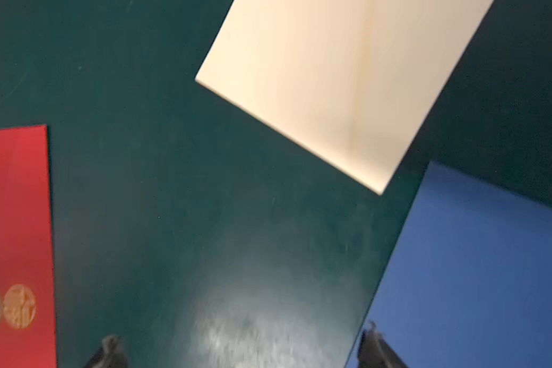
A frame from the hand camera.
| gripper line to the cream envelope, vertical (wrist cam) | 6.4 centimeters up |
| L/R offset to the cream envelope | 6.1 centimeters right |
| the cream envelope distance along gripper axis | 11.5 centimeters |
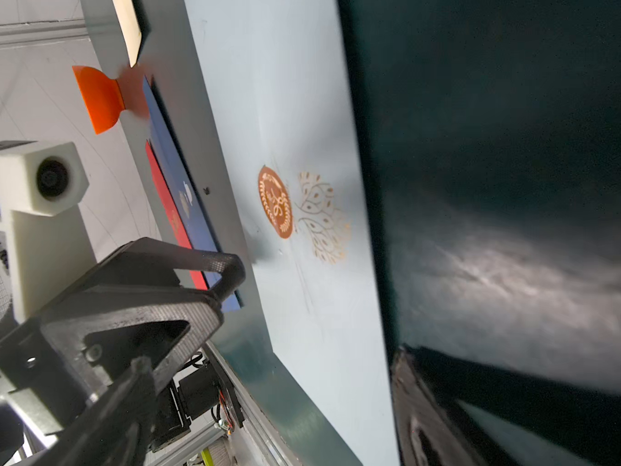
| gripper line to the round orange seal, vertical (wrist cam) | 2.8 centimeters up |
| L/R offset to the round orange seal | 0.2 centimeters right |
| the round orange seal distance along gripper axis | 6.0 centimeters |
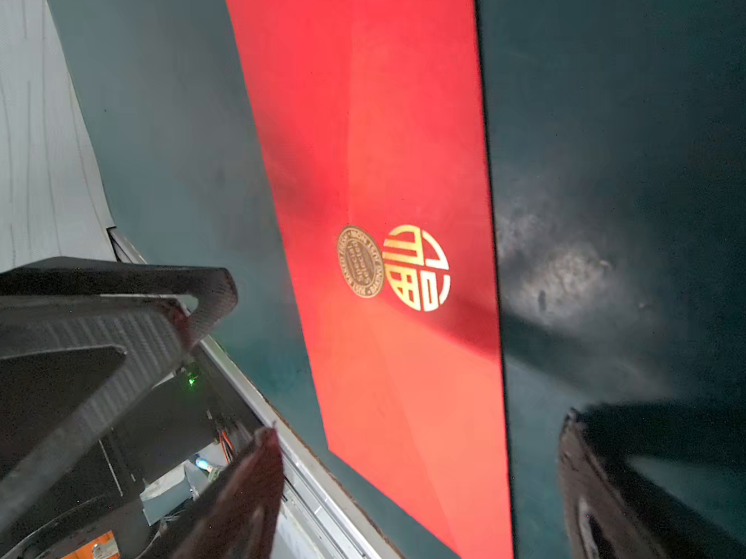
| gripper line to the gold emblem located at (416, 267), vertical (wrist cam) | 3.0 centimeters up |
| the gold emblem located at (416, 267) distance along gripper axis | 3.6 centimeters |
